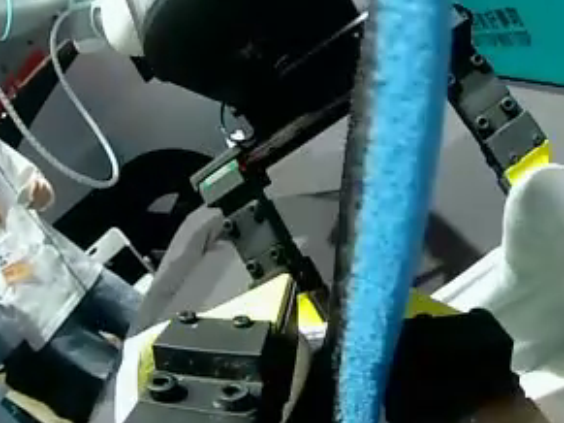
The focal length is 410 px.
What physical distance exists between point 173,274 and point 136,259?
1735 mm

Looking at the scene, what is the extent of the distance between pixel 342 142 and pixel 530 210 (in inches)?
23.34

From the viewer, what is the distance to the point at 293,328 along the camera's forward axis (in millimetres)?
99

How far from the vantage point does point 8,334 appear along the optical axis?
45.32 inches

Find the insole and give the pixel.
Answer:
[392, 70]

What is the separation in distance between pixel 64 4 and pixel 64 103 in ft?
7.446

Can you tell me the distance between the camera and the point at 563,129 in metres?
0.278

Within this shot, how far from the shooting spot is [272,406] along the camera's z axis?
0.077m

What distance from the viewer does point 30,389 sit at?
132.7 centimetres

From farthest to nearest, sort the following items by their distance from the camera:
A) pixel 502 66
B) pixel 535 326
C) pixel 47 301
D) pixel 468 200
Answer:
pixel 47 301 > pixel 502 66 > pixel 468 200 > pixel 535 326

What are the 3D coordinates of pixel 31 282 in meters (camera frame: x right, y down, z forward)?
(-0.761, 0.251, 1.084)

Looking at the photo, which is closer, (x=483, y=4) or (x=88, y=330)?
(x=483, y=4)

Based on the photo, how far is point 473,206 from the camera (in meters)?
0.295

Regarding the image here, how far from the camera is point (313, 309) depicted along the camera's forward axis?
16.1 centimetres

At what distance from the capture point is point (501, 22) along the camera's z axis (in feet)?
1.143

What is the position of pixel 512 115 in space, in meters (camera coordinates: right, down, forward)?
(0.084, -0.032, 0.130)

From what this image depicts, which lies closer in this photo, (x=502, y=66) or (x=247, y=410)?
(x=247, y=410)

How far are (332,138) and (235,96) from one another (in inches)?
23.32
